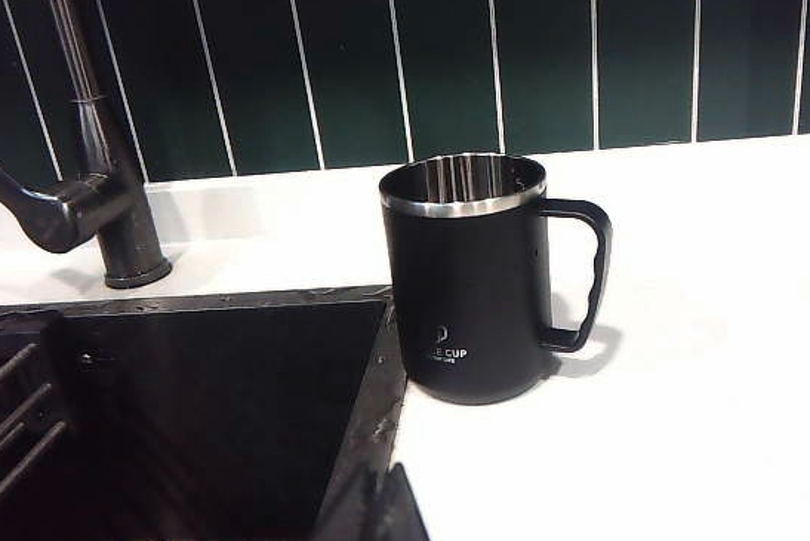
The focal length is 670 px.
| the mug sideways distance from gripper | Right by 1.6cm. |
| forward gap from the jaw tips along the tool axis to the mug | 19.7cm. |
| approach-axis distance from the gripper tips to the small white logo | 18.9cm. |
